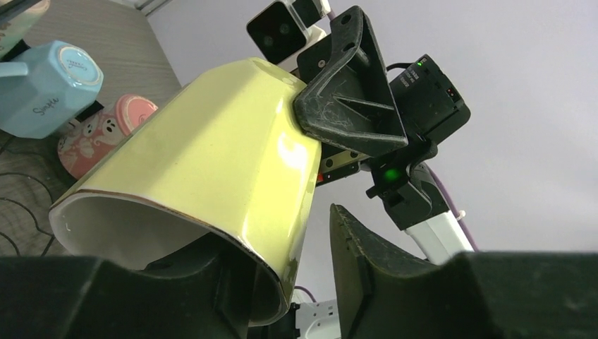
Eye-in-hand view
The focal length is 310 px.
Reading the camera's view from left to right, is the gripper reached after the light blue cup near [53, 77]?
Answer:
Yes
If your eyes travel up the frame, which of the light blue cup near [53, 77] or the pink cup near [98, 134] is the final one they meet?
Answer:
The light blue cup
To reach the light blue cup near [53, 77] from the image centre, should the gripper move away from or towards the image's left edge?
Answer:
Towards
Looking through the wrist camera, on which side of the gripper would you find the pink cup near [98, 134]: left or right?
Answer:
Left
